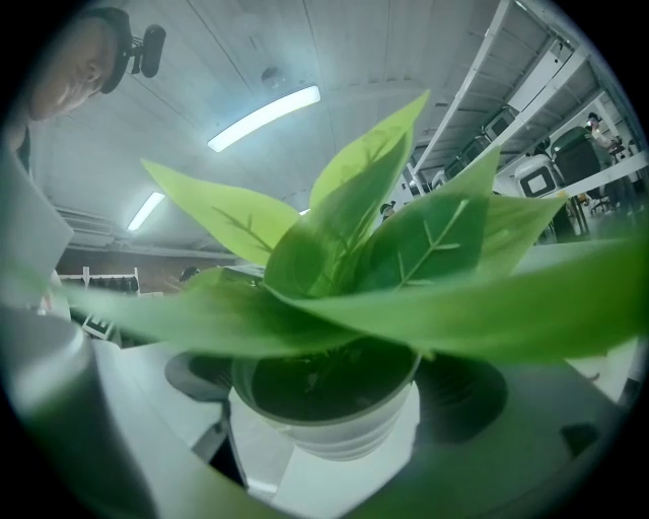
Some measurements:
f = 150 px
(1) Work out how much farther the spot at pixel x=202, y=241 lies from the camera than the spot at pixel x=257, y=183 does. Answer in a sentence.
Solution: The gap is 1.20 m.
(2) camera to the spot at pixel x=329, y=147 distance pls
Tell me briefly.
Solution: Looks like 2.14 m.
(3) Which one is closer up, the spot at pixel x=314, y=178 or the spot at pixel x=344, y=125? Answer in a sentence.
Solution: It's the spot at pixel x=344, y=125.
